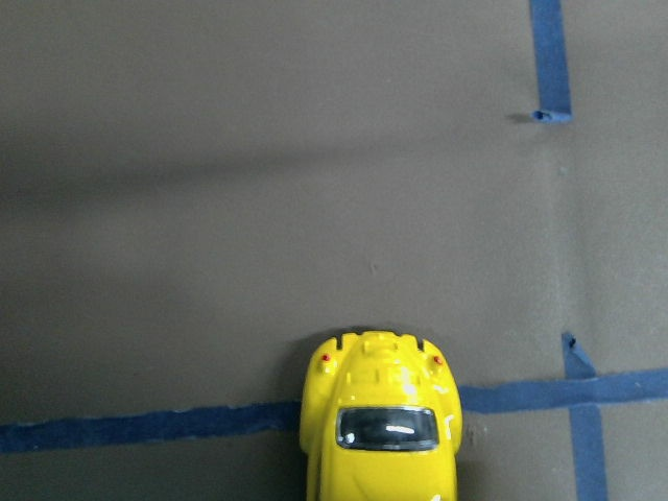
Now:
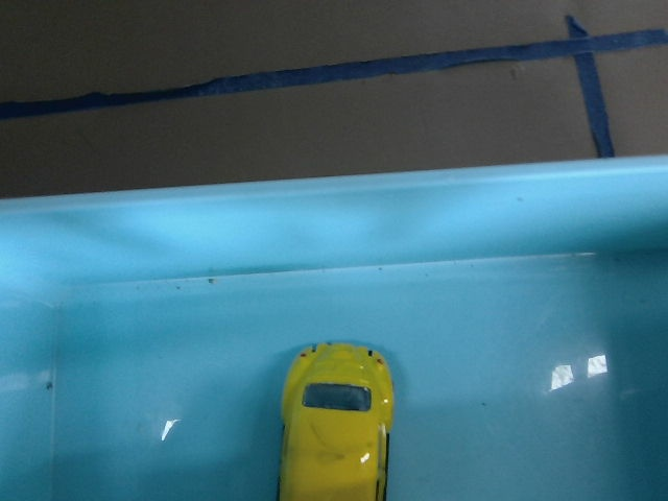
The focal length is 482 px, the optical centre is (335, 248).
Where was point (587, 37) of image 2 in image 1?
[593, 377]
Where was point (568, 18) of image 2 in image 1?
[567, 341]
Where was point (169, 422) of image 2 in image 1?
out of view
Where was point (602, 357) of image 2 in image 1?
out of view
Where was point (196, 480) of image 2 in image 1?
out of view
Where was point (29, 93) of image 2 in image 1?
out of view
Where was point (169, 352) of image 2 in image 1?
out of view
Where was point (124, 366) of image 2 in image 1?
out of view
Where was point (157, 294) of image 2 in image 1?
out of view
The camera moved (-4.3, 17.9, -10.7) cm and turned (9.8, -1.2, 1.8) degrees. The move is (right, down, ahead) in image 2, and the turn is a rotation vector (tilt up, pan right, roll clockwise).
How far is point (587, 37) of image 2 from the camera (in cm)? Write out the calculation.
Match in image 1: (593, 377)
Lens distortion: small
Corrected for the turn = (593, 377) rotated by (-9.8, 1.2, -1.8) degrees = (629, 464)
Parallax in y = 464 - 37 = 427 px
Pixels from centre = 464 - 248 = 216 px
Depth = (focal length * move down - pixels from centre * move ahead) / parallax = (482 * 17.9 - 216 * (-10.7)) / 427 = (8627.8 - (-2311.2)) / 427 = 10939 / 427 = 25.6 cm
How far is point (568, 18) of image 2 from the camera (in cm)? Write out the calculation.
Match in image 1: (567, 341)
Lens distortion: small
Corrected for the turn = (567, 341) rotated by (-9.8, 1.2, -1.8) degrees = (596, 424)
Parallax in y = 424 - 18 = 406 px
Pixels from centre = 424 - 248 = 176 px
Depth = (focal length * move down - pixels from centre * move ahead) / parallax = (482 * 17.9 - 176 * (-10.7)) / 406 = (8627.8 - (-1883.2)) / 406 = 10511 / 406 = 25.9 cm
